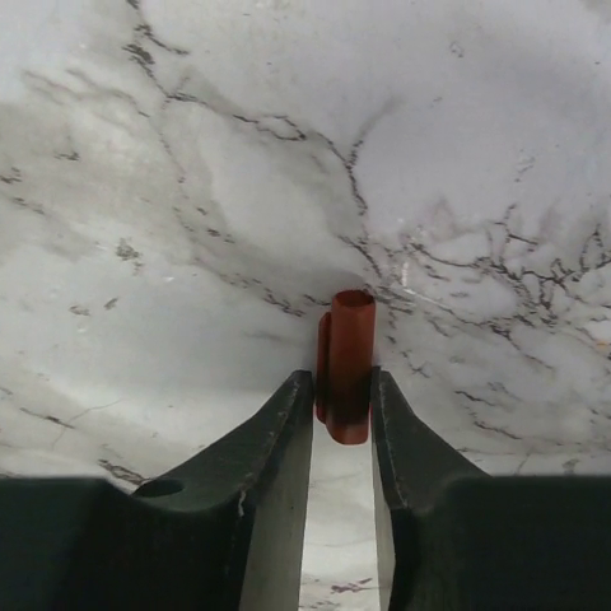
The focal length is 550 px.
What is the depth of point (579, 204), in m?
0.137
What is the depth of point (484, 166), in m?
0.130
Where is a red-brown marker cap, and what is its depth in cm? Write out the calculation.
Position in the image: (350, 351)
Edges: (316, 365), (370, 368)
Apparent size = √((370 - 316)² + (368 - 365)²) = 54 px
True size ≈ 1.5 cm
Distance from the camera = focal length × true size / apparent size = 550 × 1.5 / 54 = 15.3 cm
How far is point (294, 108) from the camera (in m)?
0.119
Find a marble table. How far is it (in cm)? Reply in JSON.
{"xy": [586, 166], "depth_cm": 13.3}
